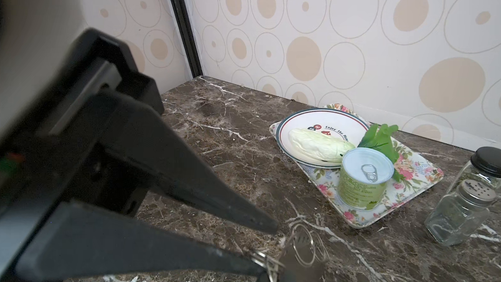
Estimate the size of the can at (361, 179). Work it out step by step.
Real size ≈ 9.2 cm
Edge pixels: (350, 206), (374, 150)
Apparent size = √((374 - 350)² + (206 - 150)²) = 61 px
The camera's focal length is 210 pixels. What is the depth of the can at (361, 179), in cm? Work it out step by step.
Depth = focal length · real size / apparent size = 210 · 9.2 / 61 = 31.7 cm
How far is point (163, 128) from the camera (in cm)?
8.3
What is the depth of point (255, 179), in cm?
40.5
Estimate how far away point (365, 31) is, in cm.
46.5
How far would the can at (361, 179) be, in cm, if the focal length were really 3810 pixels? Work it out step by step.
Depth = focal length · real size / apparent size = 3810 · 9.2 / 61 = 574.6 cm
